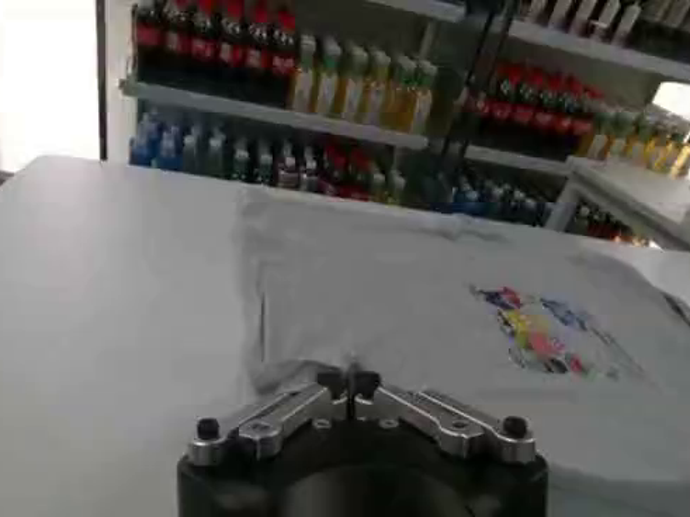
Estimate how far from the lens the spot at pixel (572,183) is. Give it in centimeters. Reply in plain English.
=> The camera is 139.9cm from the spot at pixel (572,183).
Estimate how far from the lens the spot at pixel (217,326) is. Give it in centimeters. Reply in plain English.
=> The camera is 38.4cm from the spot at pixel (217,326).
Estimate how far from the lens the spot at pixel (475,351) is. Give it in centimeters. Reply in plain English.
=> The camera is 44.0cm from the spot at pixel (475,351).
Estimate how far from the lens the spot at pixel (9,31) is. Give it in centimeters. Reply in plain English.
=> The camera is 162.0cm from the spot at pixel (9,31).
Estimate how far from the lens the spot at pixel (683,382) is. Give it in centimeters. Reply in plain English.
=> The camera is 48.5cm from the spot at pixel (683,382).
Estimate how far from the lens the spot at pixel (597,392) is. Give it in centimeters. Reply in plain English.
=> The camera is 43.2cm from the spot at pixel (597,392).
